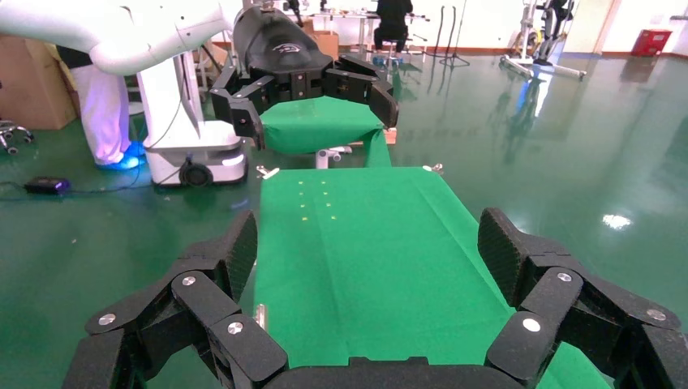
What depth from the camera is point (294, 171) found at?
1100mm

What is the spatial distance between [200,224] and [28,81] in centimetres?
189.9

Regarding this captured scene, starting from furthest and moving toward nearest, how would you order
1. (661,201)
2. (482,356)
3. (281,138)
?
1. (661,201)
2. (281,138)
3. (482,356)

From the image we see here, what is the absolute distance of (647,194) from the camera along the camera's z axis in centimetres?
201.9

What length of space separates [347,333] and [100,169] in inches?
82.39

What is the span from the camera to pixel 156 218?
1.664m

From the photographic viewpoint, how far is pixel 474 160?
2.367 metres

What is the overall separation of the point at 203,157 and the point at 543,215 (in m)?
1.794

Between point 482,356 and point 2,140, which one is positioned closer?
point 482,356

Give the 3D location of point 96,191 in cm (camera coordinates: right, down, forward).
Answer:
(-132.6, -3.6, 186.5)

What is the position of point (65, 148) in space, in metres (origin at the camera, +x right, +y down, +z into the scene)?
(-1.855, -0.329, 2.313)

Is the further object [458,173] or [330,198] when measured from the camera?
[458,173]

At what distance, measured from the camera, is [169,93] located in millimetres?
1625

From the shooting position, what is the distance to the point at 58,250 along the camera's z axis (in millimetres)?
1488

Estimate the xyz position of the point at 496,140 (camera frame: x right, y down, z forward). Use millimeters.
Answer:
(1111, -430, 2618)

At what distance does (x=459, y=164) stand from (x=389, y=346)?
1918 mm

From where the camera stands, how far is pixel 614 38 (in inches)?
186.95

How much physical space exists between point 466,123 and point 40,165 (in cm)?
296.4

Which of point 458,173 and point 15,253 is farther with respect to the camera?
point 458,173

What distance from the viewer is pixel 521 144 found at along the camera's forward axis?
2.565 metres

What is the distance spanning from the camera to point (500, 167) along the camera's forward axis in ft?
7.533

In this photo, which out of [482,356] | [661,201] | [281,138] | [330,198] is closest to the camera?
[482,356]

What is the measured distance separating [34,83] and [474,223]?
118.08 inches
